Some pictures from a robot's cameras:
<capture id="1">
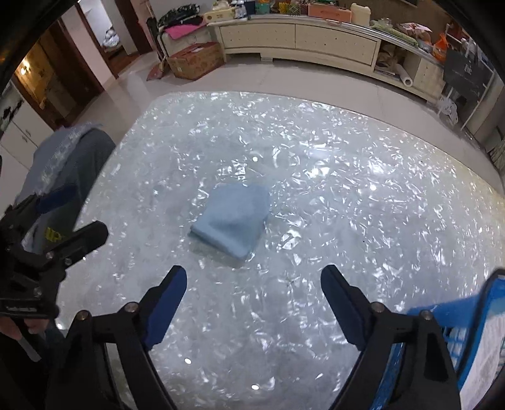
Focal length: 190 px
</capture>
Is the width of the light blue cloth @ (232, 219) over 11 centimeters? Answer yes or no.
No.

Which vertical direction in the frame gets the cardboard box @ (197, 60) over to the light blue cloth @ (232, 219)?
down

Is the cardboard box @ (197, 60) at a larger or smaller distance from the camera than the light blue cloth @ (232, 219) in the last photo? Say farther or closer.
farther

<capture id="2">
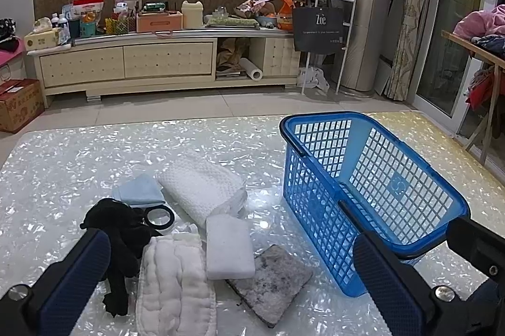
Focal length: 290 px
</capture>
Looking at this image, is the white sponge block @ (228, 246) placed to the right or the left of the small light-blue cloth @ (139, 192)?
right

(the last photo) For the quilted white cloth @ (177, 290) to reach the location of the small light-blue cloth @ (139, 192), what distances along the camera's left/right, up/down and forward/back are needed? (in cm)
left by 8.2, up by 8.8 and forward by 14.2

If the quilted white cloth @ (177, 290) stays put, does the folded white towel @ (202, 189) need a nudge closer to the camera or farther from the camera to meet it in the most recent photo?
closer

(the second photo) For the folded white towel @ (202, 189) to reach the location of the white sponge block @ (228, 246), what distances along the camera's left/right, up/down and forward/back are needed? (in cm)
right by 3.9, down by 6.1 and back by 7.8

